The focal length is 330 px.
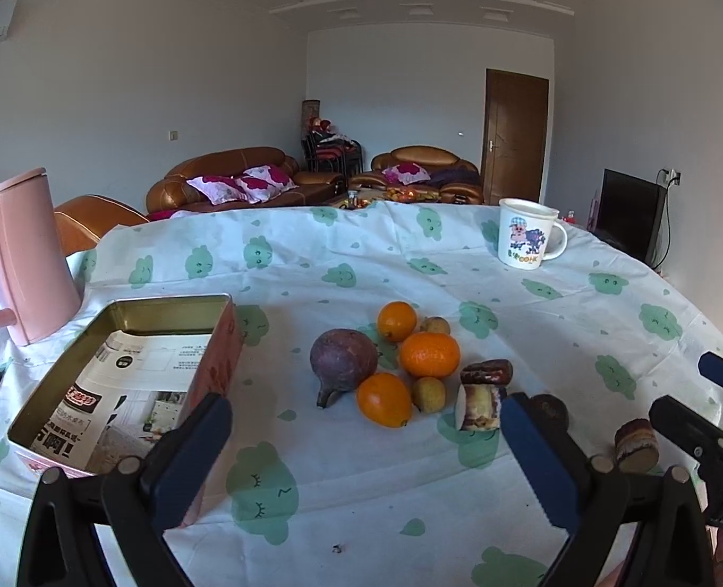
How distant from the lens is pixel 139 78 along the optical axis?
1.79m

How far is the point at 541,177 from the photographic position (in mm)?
3877

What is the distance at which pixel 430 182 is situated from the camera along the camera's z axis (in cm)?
349.9

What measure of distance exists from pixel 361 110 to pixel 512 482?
15.942ft

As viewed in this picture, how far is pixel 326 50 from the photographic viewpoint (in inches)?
152.01

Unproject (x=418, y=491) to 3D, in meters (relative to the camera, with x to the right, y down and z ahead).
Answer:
(0.033, 0.116, 0.164)

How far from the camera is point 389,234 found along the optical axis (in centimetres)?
51.4

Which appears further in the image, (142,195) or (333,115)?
(333,115)

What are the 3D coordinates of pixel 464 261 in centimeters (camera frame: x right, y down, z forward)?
(15.9, -5.1, 48.8)

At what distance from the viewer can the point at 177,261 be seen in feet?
1.42

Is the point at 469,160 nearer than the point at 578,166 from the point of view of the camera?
No

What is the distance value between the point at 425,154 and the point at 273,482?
423.2 cm

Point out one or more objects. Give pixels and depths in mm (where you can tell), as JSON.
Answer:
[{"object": "open pink tin", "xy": [125, 380], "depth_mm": 229}, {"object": "largest", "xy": [429, 354], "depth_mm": 232}, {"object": "purple round fruit", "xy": [342, 359], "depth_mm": 218}, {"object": "pink kettle", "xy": [18, 258]}, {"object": "cartoon mug", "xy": [525, 239], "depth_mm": 448}]

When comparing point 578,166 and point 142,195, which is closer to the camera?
point 142,195

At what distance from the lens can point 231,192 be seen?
2.36 metres

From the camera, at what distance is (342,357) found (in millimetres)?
218

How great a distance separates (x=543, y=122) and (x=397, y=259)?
14.913 ft

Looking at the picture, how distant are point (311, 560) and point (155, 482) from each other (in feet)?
0.38
